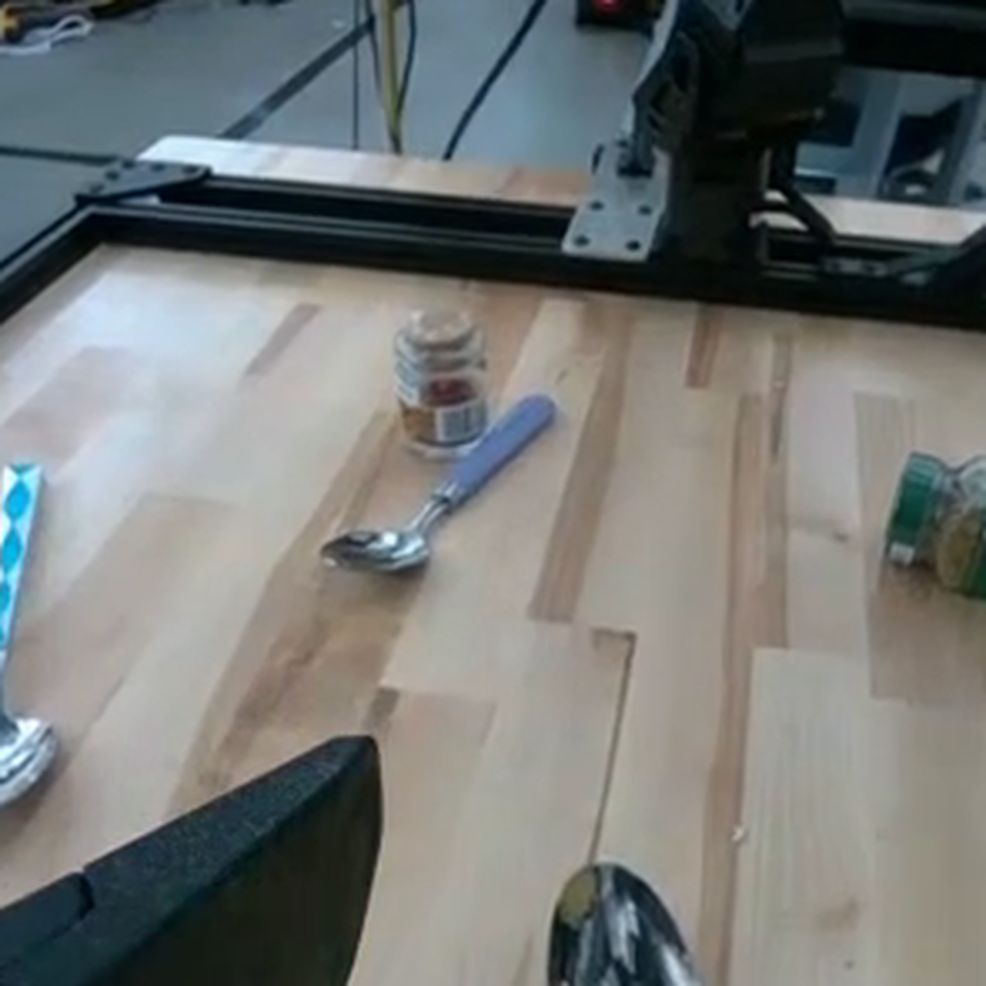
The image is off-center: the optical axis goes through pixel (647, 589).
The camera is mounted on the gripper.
Question: Where would the jar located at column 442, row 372 be in the camera's coordinate system (x forward, y left, z up)? Give x, y, z in millimeters.
Answer: (472, 89, 94)

